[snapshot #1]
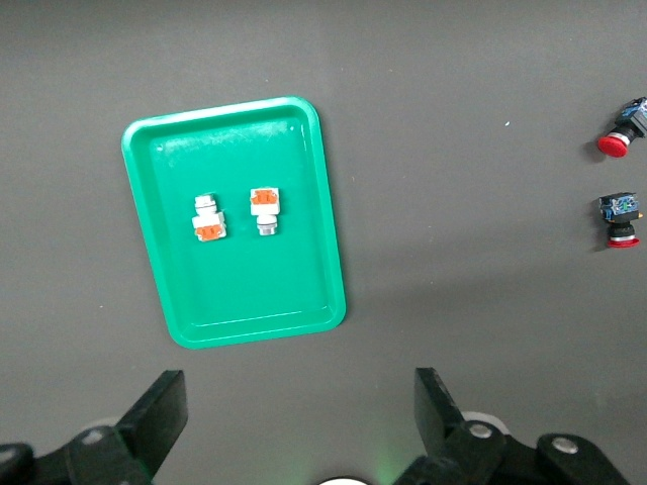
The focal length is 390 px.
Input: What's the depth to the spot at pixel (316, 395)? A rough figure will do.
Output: 0.64 m
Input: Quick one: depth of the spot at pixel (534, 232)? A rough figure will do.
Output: 0.58 m
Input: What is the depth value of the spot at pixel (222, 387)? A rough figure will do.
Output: 0.63 m
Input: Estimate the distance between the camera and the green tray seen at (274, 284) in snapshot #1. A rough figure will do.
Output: 0.59 m
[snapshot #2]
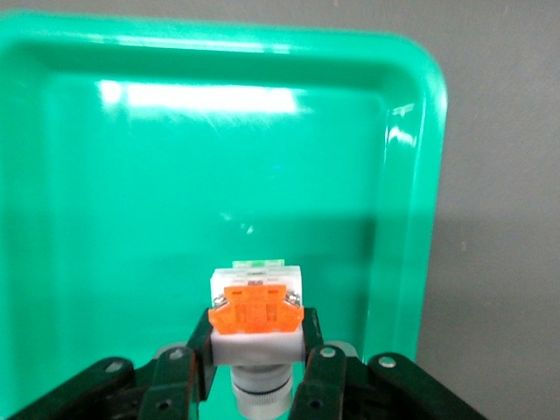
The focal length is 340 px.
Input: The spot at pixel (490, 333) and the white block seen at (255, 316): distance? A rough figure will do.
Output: 0.20 m
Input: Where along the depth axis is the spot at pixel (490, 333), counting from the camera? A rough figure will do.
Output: 0.24 m
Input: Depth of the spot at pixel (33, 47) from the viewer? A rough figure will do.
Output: 0.19 m
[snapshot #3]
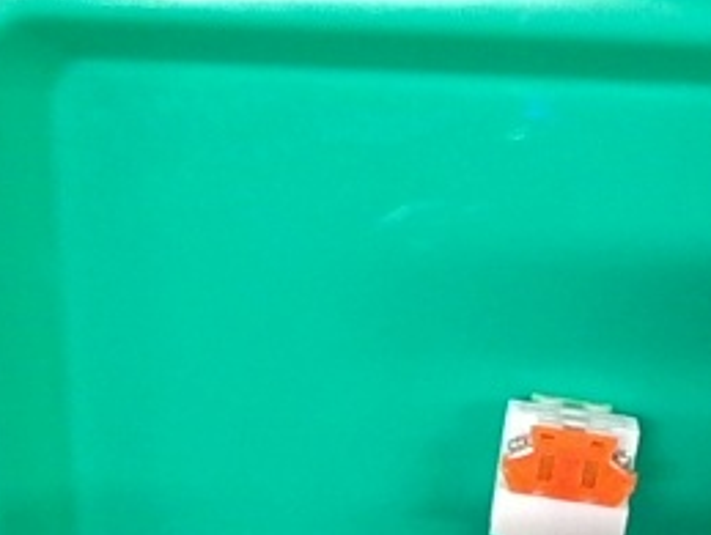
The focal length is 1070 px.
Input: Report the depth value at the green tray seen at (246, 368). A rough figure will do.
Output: 0.32 m
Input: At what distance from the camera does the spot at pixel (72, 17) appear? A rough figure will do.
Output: 0.28 m
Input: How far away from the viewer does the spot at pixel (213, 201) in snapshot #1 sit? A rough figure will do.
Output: 0.54 m
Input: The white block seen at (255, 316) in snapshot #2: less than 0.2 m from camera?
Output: Yes
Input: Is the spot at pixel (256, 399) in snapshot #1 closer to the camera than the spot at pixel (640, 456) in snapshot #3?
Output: No
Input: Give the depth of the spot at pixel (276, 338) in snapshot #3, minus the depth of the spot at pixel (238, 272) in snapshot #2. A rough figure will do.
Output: 0.16 m
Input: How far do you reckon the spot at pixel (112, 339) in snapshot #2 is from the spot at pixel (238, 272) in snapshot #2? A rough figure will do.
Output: 0.14 m
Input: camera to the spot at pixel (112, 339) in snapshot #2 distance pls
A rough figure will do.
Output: 0.24 m
